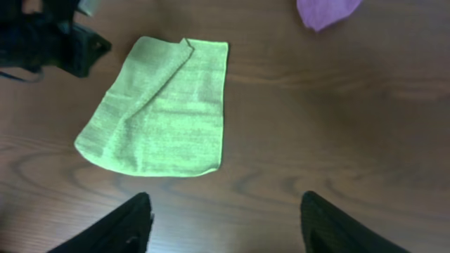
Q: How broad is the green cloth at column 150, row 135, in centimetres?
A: Around 25.6 centimetres.
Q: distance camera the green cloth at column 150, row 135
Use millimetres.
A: Around 457 millimetres.
